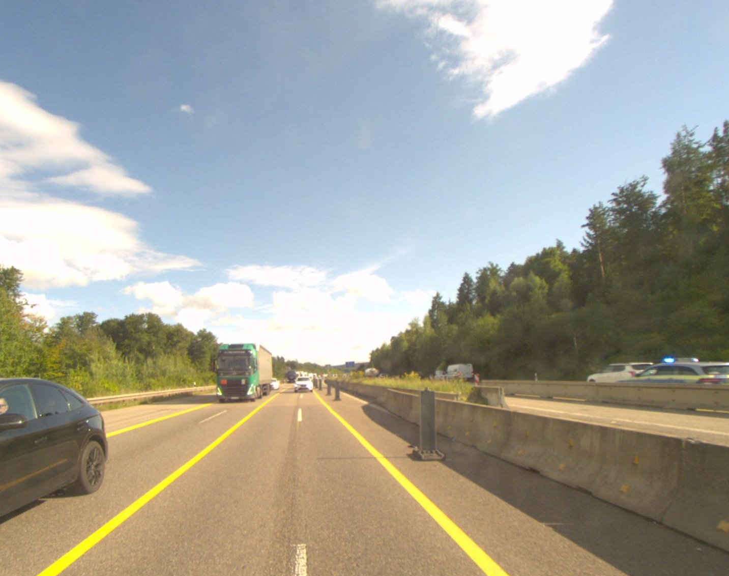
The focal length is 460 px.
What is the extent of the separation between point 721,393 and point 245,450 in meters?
13.3

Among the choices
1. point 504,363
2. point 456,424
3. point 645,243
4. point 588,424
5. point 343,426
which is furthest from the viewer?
point 645,243

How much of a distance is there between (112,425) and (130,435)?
3.89 m

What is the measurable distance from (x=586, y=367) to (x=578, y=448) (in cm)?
4573

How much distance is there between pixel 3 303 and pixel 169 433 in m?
28.9

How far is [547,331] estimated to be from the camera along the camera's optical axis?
57883mm

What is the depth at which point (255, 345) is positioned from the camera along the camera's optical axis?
29.3 m

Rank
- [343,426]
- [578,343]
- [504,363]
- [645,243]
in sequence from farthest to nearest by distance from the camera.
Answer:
[645,243], [504,363], [578,343], [343,426]

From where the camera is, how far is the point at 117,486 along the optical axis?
6.45m

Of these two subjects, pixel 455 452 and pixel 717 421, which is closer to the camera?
pixel 455 452

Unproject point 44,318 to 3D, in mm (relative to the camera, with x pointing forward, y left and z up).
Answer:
(66704, 50528, -4234)

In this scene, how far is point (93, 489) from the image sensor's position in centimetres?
552

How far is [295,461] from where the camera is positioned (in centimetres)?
844

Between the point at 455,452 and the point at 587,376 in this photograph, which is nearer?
the point at 455,452

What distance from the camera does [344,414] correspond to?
1849 centimetres

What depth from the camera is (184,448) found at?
1018cm

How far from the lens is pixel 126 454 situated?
938 cm

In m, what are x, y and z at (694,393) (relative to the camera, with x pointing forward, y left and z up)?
(15.20, -9.71, -3.31)

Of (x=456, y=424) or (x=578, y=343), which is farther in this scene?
(x=578, y=343)

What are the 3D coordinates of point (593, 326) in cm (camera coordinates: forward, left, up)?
(5016, -2222, -437)

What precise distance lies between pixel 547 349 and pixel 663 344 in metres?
12.4

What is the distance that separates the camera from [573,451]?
6153 mm

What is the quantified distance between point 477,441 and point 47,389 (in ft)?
137
